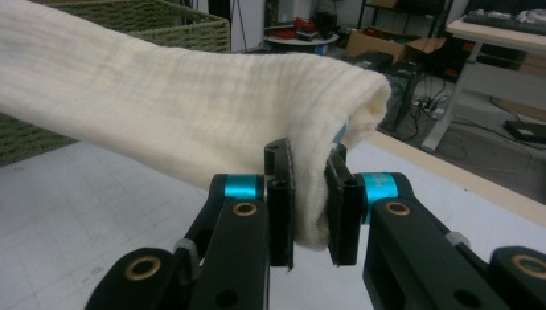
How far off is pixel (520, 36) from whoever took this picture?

1.07 meters.

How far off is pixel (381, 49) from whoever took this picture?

2.38 meters.

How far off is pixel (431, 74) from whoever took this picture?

2.54 meters.

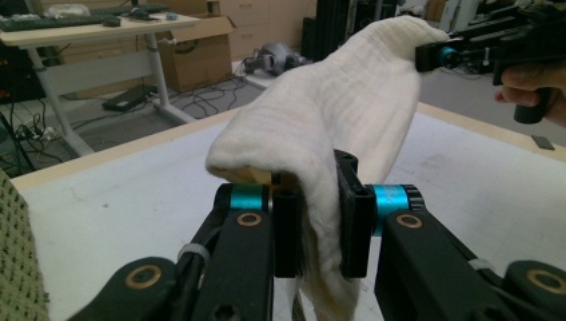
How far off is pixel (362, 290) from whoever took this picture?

0.24 meters.

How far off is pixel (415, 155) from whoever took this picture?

0.42 meters.

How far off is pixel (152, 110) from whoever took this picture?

2.06 meters.

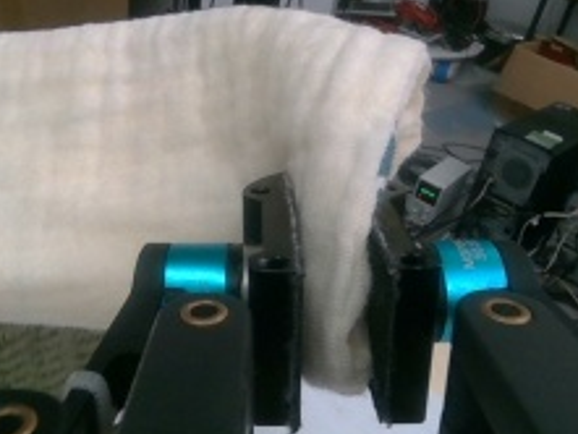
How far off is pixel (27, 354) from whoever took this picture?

0.29 meters.

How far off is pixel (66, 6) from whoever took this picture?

1.73 meters.

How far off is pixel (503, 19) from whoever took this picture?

3.11 meters.

